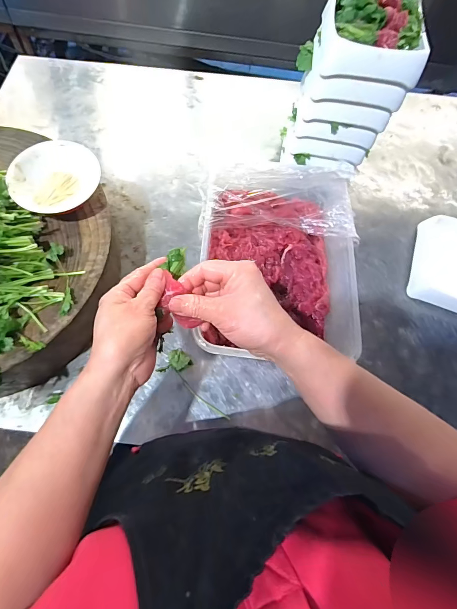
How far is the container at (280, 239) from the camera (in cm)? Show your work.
Edges: (345, 172), (345, 355)
Physical size ~ 28.0 cm
Size in the image = 355 - 172 = 183 px
Focal length ~ 320 px
Distance = focal length * physical size / size in the image = 320 * 28.0 / 183 = 49.0 cm
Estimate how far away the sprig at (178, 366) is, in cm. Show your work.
Edges: (158, 367), (229, 418)
Physical size ~ 12.9 cm
Size in the image = sqrt((229 - 158)**2 + (418 - 367)**2) = 87 px
Distance = focal length * physical size / size in the image = 320 * 12.9 / 87 = 47.4 cm
